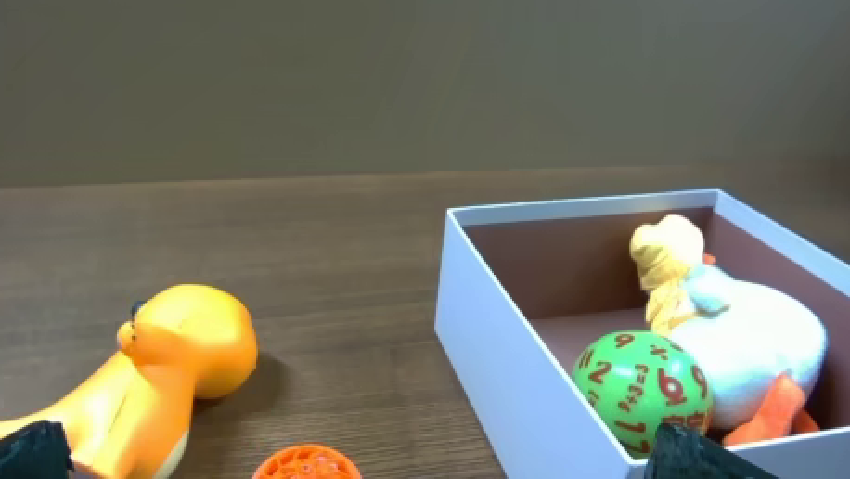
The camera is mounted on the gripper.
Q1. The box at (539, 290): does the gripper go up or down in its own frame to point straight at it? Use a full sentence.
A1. In the end effector's frame, the vertical direction toward the box at (539, 290) is down.

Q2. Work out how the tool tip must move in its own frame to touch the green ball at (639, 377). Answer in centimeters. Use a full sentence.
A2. The TCP reaches the green ball at (639, 377) after a tool-frame translation of 13.0 cm to the right, 10.9 cm down and 15.3 cm forward.

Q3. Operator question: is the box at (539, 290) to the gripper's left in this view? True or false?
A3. False

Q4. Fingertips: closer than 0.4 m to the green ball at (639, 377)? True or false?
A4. True

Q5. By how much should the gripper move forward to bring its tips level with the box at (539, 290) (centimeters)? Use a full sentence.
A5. Along where the gripper points, the separation between its tips and the box at (539, 290) is 27.8 cm.

